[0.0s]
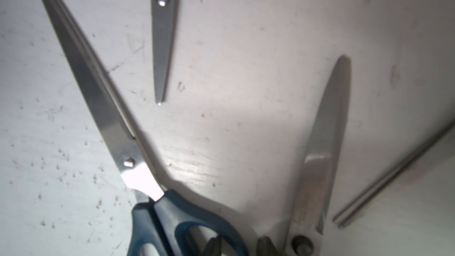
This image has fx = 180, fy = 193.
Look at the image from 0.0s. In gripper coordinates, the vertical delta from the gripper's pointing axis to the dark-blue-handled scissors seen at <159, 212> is 1.9 cm up.
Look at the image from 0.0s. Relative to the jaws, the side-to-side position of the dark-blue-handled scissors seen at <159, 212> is 4.0 cm to the left.
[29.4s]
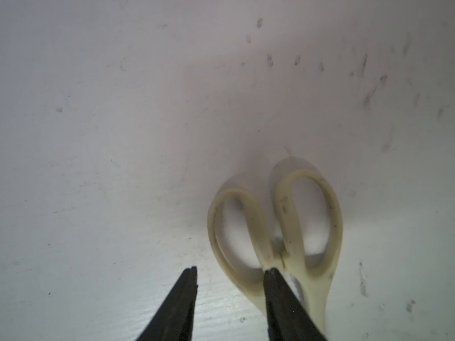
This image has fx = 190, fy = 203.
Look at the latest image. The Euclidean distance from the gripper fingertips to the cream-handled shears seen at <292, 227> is 4.7 cm.
